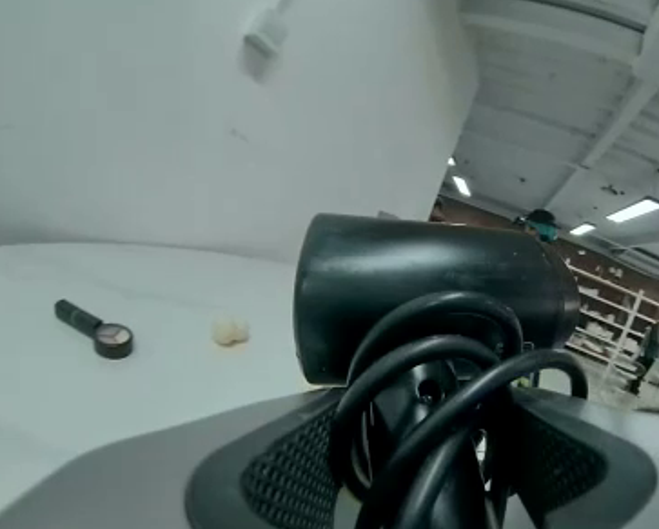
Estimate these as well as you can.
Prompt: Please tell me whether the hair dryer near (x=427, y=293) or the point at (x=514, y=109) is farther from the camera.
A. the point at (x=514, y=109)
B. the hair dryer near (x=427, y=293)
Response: A. the point at (x=514, y=109)

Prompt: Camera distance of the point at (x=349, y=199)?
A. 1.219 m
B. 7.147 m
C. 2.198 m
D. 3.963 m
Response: A. 1.219 m

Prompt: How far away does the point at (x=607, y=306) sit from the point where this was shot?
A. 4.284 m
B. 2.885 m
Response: B. 2.885 m

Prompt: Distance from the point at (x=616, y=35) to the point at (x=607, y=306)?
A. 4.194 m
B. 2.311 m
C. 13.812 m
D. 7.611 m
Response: A. 4.194 m

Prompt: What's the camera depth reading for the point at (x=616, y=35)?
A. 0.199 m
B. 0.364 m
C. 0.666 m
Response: C. 0.666 m

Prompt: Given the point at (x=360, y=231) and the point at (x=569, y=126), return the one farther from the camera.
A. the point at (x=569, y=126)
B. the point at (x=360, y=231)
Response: A. the point at (x=569, y=126)

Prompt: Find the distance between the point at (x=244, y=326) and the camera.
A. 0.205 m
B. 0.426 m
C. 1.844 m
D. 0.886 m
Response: B. 0.426 m

